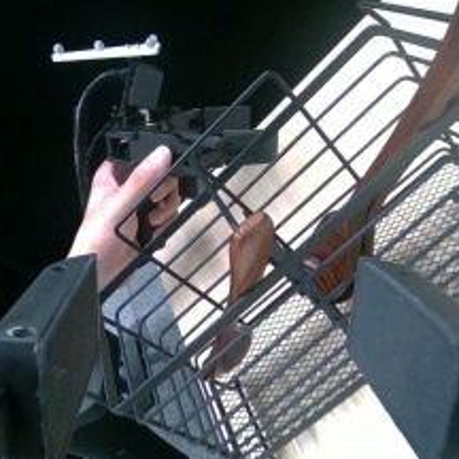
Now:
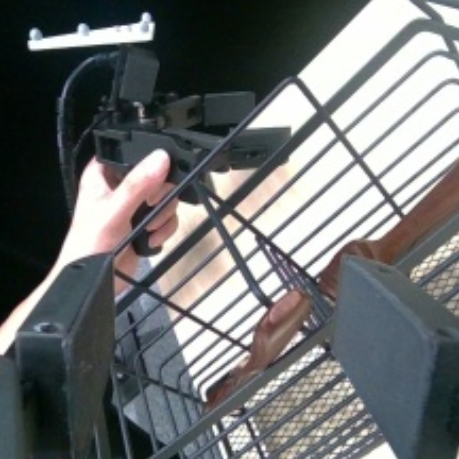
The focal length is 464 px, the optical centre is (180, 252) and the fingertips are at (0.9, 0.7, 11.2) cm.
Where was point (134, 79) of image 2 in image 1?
[141, 88]
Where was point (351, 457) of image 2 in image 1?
[328, 404]
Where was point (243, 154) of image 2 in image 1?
[236, 151]
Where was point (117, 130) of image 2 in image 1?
[126, 131]
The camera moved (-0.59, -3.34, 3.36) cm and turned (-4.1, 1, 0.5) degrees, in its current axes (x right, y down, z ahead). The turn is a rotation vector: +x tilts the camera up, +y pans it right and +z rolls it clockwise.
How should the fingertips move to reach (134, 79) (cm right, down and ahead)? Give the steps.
Same point in image 1: (141, 88)
Lens distortion: small
Corrected for the turn = (141, 88) rotated by (4.1, -1, -0.5) degrees = (130, 50)
Shift in y = 50 - 79 = -29 px
Pixels from centre = 50 - 252 = -202 px
Depth = (focal length * move down - pixels from centre * move ahead) / shift = (464 * (-3.34) - (-202) * 3.36) / (-29) = (-1549.76 - (-678.72)) / (-29) = -871.04 / (-29) = 30.0 cm
Right of the camera = (x - centre x) * depth / focal length = (134 - 180) * 30.0 / 464 = -3.0 cm
Down from the camera = (y - centre y) * depth / focal length = (79 - 252) * 30.0 / 464 = -11.2 cm
Offset = (right, down, depth) - fingertips = (-3.0, -11.2, 30.0) - (0.9, 0.7, 11.2) = (-3.9, -11.9, 18.8) cm
Between the fingers? no
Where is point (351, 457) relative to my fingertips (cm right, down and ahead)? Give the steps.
Same point in image 1: (328, 404)
Lens distortion: small
Corrected for the turn = (328, 404) rotated by (4.1, -1, -0.5) degrees = (317, 366)
Shift in y = 366 - 457 = -91 px
Pixels from centre = 366 - 252 = 114 px
Depth = (focal length * move down - pixels from centre * move ahead) / shift = (464 * (-3.34) - 114 * 3.36) / (-91) = (-1549.76 - 383.04) / (-91) = -1932.8 / (-91) = 21.2 cm
Right of the camera ≈ 7.9 cm
Down from the camera ≈ 9.5 cm
Offset = (right, down, depth) - fingertips = (7.9, 9.5, 21.2) - (0.9, 0.7, 11.2) = (7.0, 8.8, 10.0) cm
Between the fingers? no
